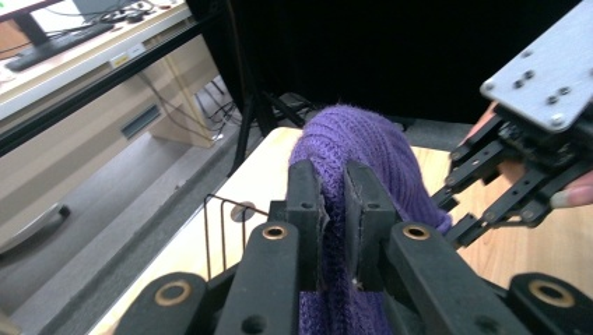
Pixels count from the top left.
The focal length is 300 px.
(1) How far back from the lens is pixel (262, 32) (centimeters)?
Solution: 158 centimeters
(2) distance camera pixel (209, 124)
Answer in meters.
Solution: 1.93 meters
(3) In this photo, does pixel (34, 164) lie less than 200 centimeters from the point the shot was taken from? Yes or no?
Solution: Yes
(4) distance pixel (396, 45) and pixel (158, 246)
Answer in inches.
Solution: 53 inches
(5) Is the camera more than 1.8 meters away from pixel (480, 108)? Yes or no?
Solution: No
